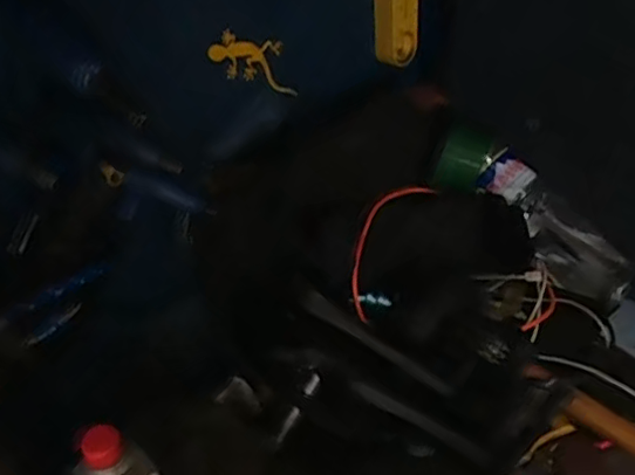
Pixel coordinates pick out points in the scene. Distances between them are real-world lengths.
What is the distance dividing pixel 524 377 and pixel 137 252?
383mm

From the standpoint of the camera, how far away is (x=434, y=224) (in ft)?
2.581

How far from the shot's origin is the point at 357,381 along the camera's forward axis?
60.2cm

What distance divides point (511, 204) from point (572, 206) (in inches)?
2.93

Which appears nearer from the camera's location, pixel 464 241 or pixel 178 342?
pixel 178 342

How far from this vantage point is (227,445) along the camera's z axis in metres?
0.670

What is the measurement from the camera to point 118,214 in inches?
20.48

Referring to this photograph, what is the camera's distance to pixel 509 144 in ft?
2.692

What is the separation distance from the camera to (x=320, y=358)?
0.614 meters

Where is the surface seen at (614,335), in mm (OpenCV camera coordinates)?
(321, 106, 719)

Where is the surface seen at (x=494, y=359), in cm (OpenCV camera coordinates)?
(16.6, 11.5, 62.4)

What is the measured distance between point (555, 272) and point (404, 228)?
185mm

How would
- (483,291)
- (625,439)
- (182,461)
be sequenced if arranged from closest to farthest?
(625,439) < (182,461) < (483,291)

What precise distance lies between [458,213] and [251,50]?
0.324 m

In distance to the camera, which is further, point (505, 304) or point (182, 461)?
point (505, 304)

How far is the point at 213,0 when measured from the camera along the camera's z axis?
0.562 m

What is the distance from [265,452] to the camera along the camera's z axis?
664 millimetres

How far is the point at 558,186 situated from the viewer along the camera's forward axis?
0.821 m

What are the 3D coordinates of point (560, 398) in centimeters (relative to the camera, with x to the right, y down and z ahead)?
(21.7, 14.4, 59.3)

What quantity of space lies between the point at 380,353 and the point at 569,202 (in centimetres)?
32.2

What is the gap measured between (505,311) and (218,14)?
0.458 metres

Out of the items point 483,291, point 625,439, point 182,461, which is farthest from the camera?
point 483,291

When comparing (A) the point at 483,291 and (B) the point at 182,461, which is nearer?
(B) the point at 182,461
